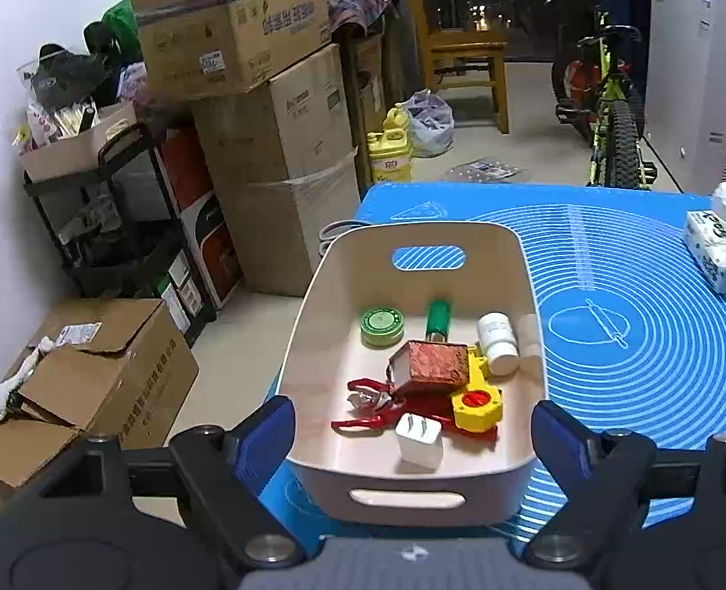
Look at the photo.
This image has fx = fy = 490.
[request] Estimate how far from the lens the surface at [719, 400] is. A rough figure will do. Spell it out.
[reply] four hundred millimetres
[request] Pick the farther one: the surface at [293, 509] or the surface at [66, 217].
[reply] the surface at [66, 217]
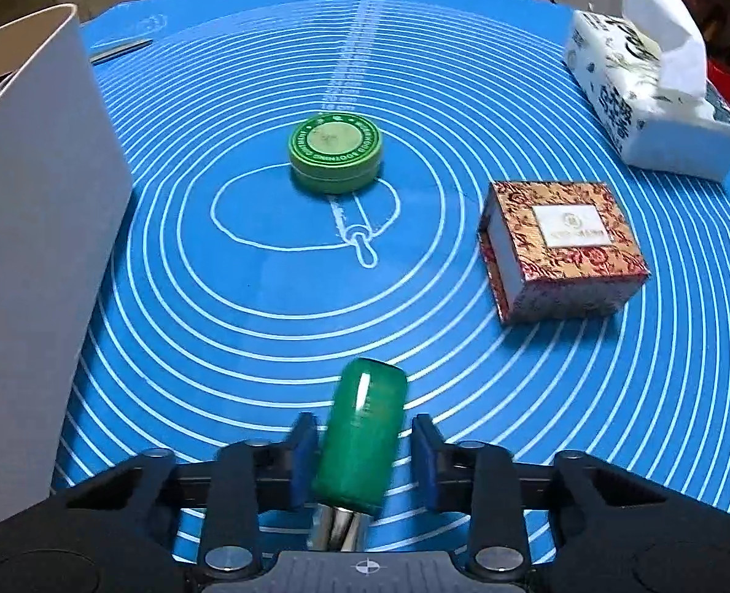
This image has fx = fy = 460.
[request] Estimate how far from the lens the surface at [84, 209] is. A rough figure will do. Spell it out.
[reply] one hundred seventy-four millimetres
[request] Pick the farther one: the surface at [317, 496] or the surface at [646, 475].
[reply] the surface at [646, 475]
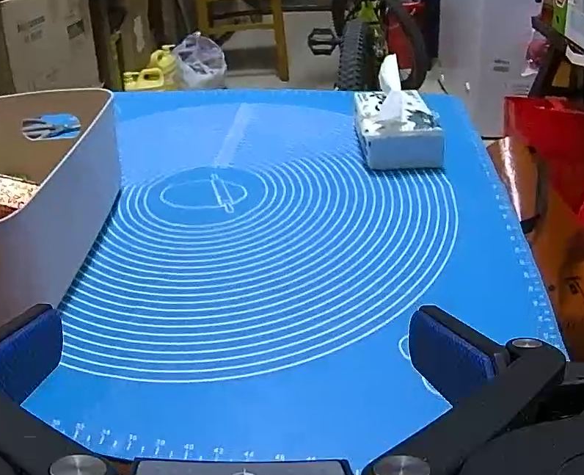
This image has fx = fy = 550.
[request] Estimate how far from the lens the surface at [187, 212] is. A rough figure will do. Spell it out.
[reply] five hundred seventy-eight millimetres
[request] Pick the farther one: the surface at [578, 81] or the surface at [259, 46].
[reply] the surface at [259, 46]
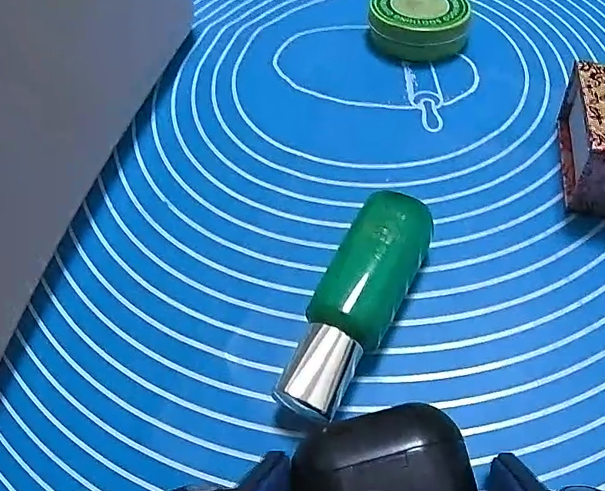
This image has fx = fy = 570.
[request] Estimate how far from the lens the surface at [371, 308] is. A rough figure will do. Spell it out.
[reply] one hundred sixty-seven millimetres
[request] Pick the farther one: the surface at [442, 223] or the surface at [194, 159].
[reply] the surface at [194, 159]
